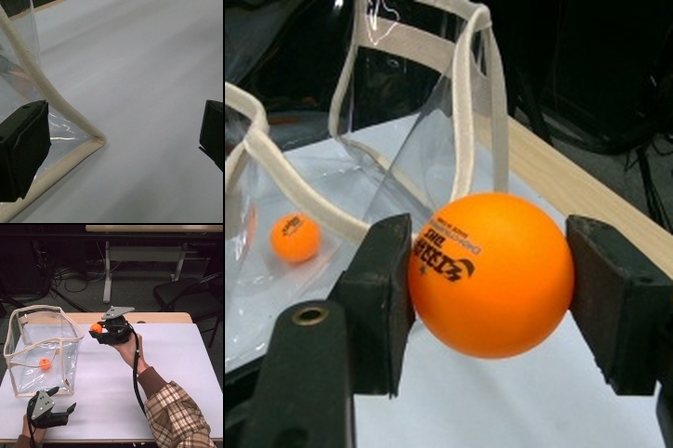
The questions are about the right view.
Q1. Give me the depth of the spot at 598,53. Give it in cm.
A1. 138.3

Q2. Give me the depth of the orange ball at 491,273. Give it in cm.
A2. 8.5

Q3. Give me the depth of the spot at 502,310. Give it in cm.
A3. 8.4

Q4. Give me the depth of the spot at 481,376. Give it in cm.
A4. 28.3

Q5. Give me the depth of the spot at 556,49. Give it in cm.
A5. 143.6

Q6. Give me the depth of the spot at 450,402. Give it in cm.
A6. 26.9

Q7. Is the spot at 595,322 more distant from the camera than 20cm? (Y/N)
A7. N

